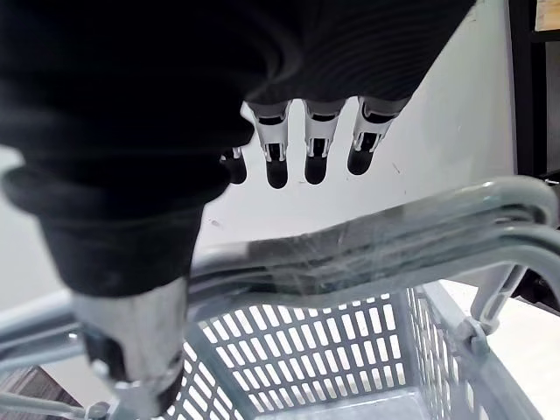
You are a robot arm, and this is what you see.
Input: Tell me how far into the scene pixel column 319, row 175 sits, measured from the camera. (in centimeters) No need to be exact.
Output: 19
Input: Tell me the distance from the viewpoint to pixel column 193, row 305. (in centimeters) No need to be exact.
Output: 12
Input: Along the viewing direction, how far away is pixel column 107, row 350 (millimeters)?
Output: 72
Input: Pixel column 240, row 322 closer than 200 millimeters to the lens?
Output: No
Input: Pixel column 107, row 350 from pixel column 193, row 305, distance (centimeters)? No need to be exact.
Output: 5
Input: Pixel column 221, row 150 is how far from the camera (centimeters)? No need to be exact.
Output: 6
